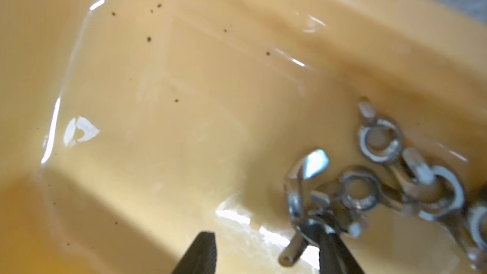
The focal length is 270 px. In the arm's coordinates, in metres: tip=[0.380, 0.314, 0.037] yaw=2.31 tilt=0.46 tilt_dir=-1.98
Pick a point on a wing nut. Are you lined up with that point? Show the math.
Wing nut: at (294, 199)
Where the gripper would land: (278, 223)
Gap right in the picture ≈ 0.008 m
Gap up in the picture ≈ 0.012 m
Picture right, in the arm's axes = (cos(yaw), sin(yaw)) = (cos(2.31), sin(2.31)) = (-0.674, 0.739)
Picture up, in the arm's axes = (-sin(yaw), cos(yaw)) = (-0.739, -0.674)
Move = gap right × picture right + gap up × picture up = 0.008 × (-0.674, 0.739) + 0.012 × (-0.739, -0.674) = (-0.014, -0.002) m
Target = tip + move = (0.380, 0.314) + (-0.014, -0.002) = (0.366, 0.312) m
Distance to move = √((-0.014)² + (-0.002)²) = 0.014 m
Lined up (within 0.02 m)? 0.014 < 0.02, so yes
